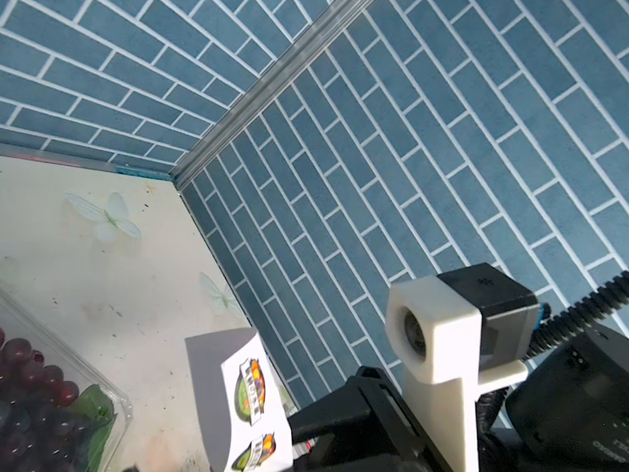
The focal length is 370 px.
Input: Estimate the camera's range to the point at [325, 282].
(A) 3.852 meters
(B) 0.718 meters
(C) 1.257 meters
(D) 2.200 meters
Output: B
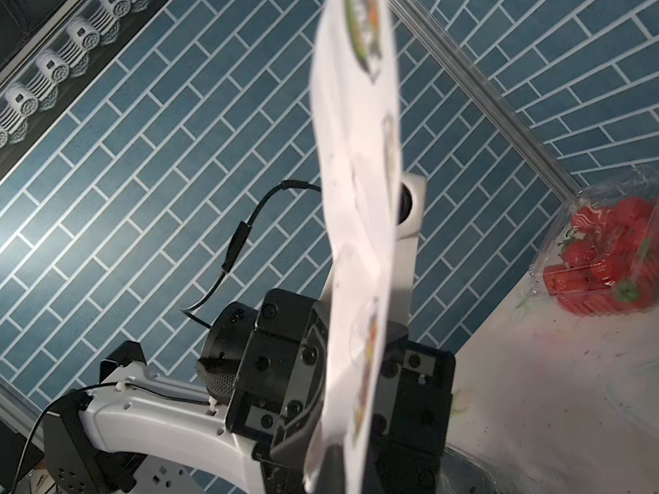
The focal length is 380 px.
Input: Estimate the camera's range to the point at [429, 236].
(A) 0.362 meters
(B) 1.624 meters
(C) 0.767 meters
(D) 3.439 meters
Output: C
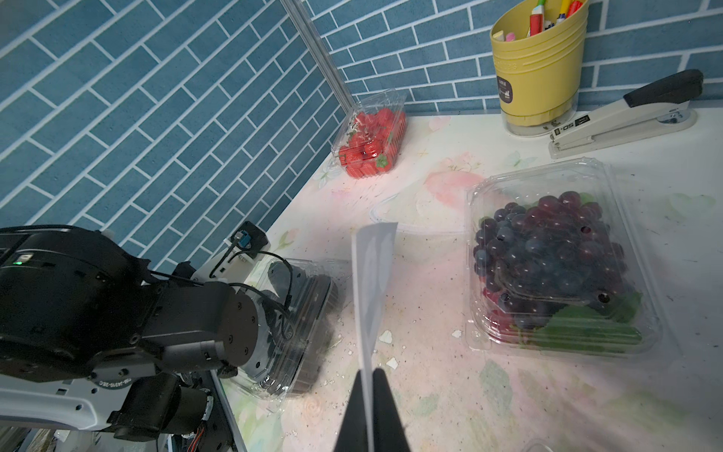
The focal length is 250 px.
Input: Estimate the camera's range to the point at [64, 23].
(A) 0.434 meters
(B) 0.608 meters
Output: A
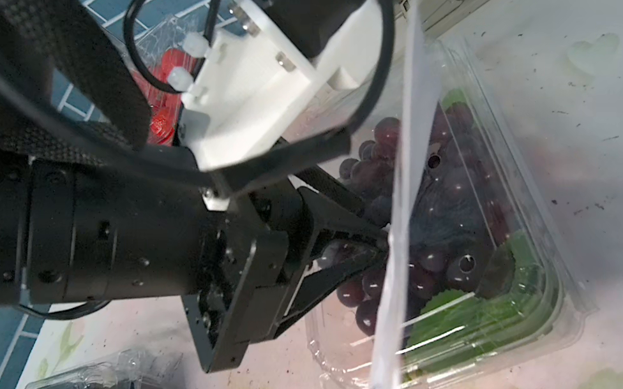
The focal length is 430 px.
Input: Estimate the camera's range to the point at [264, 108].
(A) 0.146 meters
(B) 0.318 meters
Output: A
